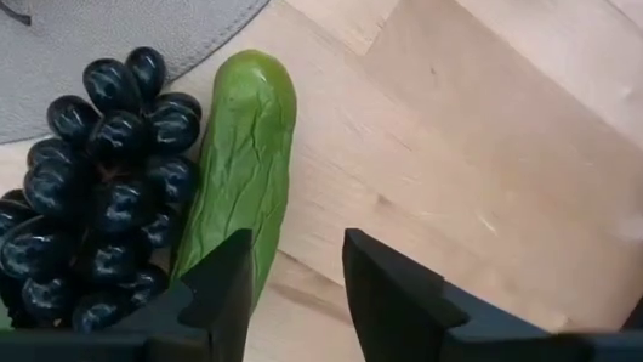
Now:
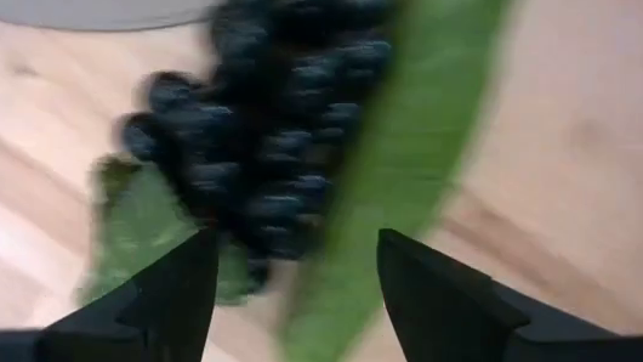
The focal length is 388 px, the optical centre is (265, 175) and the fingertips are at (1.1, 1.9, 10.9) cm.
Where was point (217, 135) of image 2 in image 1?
[42, 259]
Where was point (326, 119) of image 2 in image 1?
[153, 228]
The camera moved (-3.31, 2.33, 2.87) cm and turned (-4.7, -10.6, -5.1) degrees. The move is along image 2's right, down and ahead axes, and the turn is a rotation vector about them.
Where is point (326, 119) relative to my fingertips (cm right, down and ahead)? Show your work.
Match in image 1: (153, 228)
Lens distortion: small
With the camera's turn undone = (153, 228) rotated by (4.7, 10.6, 5.1) degrees = (225, 188)
Parallax in x = 225 - 326 = -101 px
Pixels from centre = 225 - 265 = -40 px
Depth = (focal length * move right - pixels from centre * move ahead) / parallax = (388 * (-3.31) - (-40) * 2.87) / (-101) = (-1284.28 - (-114.8)) / (-101) = -1169.48 / (-101) = 11.6 cm
Right of the camera = (x - centre x) * depth / focal length = (326 - 265) * 11.6 / 388 = 1.8 cm
Down from the camera = (y - centre y) * depth / focal length = (119 - 175) * 11.6 / 388 = -1.7 cm
Offset = (right, down, depth) - fingertips = (1.8, -1.7, 11.6) - (1.1, 1.9, 10.9) = (0.7, -3.6, 0.7) cm
Is that point where the fingertips would close? no
